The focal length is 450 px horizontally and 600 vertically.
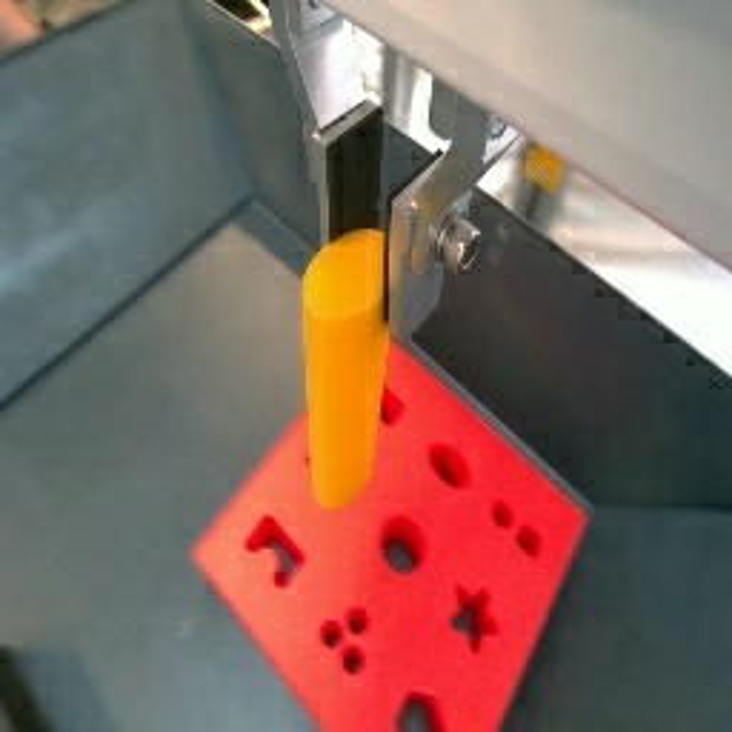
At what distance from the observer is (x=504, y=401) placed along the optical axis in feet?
1.492

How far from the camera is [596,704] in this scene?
0.316 metres

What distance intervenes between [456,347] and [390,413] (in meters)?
0.096

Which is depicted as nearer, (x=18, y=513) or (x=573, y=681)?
(x=573, y=681)

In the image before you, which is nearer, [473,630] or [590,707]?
[590,707]

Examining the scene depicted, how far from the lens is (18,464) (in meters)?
0.421

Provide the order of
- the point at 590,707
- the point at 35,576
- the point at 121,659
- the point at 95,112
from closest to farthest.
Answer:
the point at 590,707 < the point at 121,659 < the point at 35,576 < the point at 95,112

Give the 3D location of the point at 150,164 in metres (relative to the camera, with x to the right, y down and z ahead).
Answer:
(-0.242, -0.176, 0.516)

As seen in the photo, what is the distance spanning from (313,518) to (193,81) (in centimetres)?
42.9

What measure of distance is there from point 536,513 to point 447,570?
0.088m

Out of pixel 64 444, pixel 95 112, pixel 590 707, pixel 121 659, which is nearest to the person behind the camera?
pixel 590 707

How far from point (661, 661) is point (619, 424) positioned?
0.140 m

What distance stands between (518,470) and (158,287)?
42.0 centimetres

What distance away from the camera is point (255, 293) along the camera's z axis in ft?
1.719

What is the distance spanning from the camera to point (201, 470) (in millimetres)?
428

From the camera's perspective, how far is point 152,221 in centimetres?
52.0

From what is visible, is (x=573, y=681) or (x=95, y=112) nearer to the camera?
(x=573, y=681)

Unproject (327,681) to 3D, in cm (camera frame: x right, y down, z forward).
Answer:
(-2.1, 16.8, 31.3)

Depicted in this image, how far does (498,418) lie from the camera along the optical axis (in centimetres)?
46.7

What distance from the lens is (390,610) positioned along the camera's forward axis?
0.335 meters

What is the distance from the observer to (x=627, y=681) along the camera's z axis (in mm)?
313

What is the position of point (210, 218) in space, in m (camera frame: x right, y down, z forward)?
(-0.185, -0.139, 0.558)

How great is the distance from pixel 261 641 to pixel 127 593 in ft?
0.457
